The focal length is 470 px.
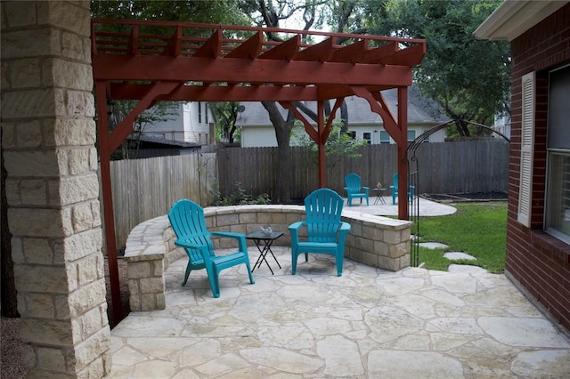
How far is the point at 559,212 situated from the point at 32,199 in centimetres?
410

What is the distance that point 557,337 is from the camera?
3.69m

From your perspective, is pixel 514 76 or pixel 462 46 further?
pixel 462 46

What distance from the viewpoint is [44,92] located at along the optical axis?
2.63 metres

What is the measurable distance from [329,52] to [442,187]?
10227mm

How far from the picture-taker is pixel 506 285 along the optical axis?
4.99 metres

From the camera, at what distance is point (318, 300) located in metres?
4.70

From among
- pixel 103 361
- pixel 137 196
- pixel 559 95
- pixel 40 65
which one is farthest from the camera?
pixel 137 196

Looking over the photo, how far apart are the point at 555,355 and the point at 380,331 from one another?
4.18 ft

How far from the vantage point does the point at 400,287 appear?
5.01 metres

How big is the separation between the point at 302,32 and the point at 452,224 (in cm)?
563

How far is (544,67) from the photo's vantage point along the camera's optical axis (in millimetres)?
3945

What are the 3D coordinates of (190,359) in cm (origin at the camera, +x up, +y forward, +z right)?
(-126, 344, -70)

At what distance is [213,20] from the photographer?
327 inches

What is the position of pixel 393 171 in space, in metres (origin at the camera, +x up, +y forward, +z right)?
(0.55, 14.14, 3.28)

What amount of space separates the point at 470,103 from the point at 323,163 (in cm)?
1065

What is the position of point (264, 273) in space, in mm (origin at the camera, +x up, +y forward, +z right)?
(-1027, 5688, -244)

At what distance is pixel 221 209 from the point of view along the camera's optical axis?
22.4ft

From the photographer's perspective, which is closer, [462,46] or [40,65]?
[40,65]

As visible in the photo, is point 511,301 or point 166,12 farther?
point 166,12

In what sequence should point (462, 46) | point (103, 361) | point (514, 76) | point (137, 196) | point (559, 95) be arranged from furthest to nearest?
point (462, 46), point (137, 196), point (514, 76), point (559, 95), point (103, 361)

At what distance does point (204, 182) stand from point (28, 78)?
320 inches

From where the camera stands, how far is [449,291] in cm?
487
